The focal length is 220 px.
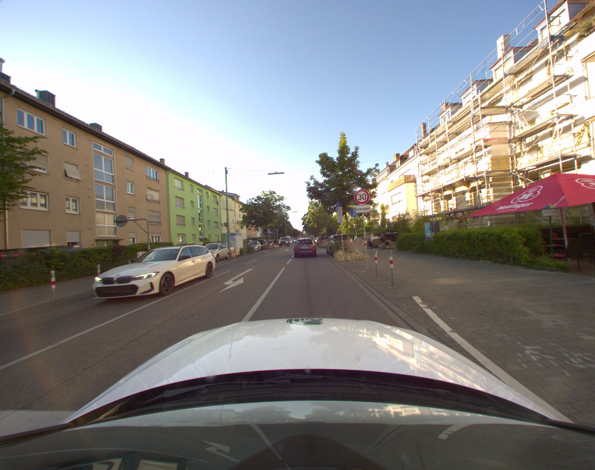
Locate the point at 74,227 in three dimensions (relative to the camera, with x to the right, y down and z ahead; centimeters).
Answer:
(-1857, -51, 1816)

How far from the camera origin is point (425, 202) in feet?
85.8

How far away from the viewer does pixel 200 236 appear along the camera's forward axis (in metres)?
40.1

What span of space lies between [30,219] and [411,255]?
2527cm

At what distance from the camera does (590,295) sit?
424 cm

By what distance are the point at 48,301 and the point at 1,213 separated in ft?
14.4

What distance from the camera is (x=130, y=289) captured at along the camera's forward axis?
6251mm

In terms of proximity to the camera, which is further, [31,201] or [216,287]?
[31,201]

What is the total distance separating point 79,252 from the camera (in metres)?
11.3

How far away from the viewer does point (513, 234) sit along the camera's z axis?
6970mm

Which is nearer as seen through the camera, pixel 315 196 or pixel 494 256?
pixel 494 256

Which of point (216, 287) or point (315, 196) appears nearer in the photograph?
point (216, 287)

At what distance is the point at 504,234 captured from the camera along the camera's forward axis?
7251 millimetres

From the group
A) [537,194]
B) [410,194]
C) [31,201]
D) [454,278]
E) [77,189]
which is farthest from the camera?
[410,194]

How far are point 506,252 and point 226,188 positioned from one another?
2111 centimetres

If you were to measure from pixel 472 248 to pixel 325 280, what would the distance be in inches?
252

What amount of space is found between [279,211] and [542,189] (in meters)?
35.0

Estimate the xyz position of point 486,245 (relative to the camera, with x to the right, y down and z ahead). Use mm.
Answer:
(6837, 430, 8256)

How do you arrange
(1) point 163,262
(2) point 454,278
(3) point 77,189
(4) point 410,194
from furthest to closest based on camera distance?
(4) point 410,194
(3) point 77,189
(1) point 163,262
(2) point 454,278

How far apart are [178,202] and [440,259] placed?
3461cm

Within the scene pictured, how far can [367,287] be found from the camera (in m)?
6.25

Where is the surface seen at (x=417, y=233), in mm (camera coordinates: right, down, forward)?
(7163, -22, 13787)

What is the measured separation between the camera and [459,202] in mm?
18458
